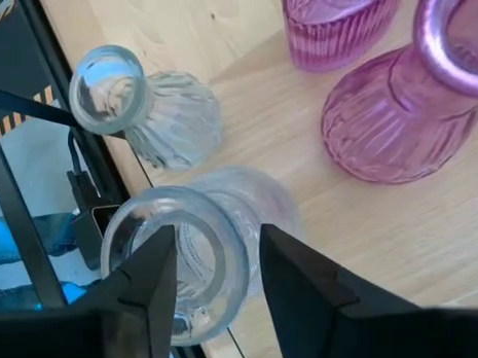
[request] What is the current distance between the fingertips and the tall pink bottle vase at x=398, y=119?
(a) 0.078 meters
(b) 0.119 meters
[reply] (a)
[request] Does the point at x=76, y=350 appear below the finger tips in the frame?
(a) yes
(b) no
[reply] (a)
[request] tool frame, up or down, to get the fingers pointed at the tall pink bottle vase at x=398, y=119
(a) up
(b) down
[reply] (a)
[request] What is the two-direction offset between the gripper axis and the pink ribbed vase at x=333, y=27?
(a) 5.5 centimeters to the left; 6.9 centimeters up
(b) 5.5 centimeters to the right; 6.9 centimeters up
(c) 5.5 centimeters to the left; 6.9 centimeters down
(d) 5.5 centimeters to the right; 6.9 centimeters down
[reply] (b)
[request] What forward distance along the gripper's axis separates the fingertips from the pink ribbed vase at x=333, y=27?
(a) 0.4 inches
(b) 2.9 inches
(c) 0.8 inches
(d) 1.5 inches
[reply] (b)
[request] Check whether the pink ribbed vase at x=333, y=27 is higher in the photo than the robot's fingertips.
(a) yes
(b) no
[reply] (a)
